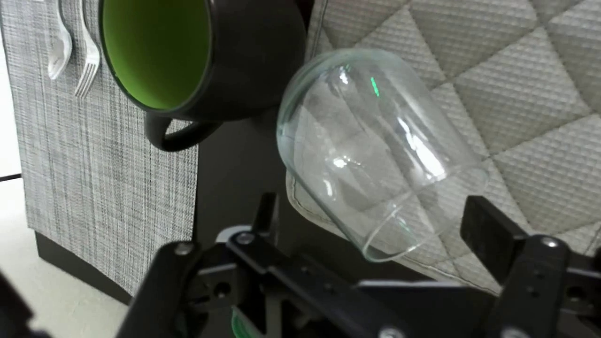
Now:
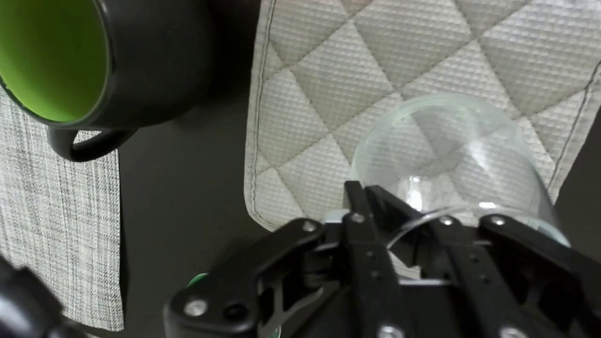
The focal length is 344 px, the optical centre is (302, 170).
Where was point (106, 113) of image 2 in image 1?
[198, 104]
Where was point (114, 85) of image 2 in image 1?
[213, 75]
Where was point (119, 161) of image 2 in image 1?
[199, 156]
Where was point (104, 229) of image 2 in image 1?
[179, 221]
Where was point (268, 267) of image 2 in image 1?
on the gripper
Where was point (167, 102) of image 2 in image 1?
[256, 96]
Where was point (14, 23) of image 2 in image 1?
[128, 17]
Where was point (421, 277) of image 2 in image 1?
on the gripper
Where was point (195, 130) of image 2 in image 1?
[273, 129]
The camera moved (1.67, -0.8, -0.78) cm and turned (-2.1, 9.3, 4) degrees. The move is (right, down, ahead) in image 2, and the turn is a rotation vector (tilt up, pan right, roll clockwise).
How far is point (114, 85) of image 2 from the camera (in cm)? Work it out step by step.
Match in image 1: (213, 75)
Lens distortion: small
Without the rotation = (213, 75) rotated by (2.1, -9.3, -4) degrees = (141, 64)
Parallax in x = 141 − 114 = 27 px
Pixels from centre = 141 − 302 = -161 px
Depth = (focal length × move right − pixels from centre × move ahead) / parallax = (344 × 1.67 − (-161) × (-0.78)) / 27 = (574.48 − 125.58) / 27 = 448.9 / 27 = 16.6 cm
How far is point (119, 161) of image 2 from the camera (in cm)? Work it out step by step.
Match in image 1: (199, 156)
Lens distortion: small
Without the rotation = (199, 156) rotated by (2.1, -9.3, -4) degrees = (133, 152)
Parallax in x = 133 − 119 = 14 px
Pixels from centre = 133 − 302 = -169 px
Depth = (focal length × move right − pixels from centre × move ahead) / parallax = (344 × 1.67 − (-169) × (-0.78)) / 14 = (574.48 − 131.82) / 14 = 442.66 / 14 = 31.6 cm
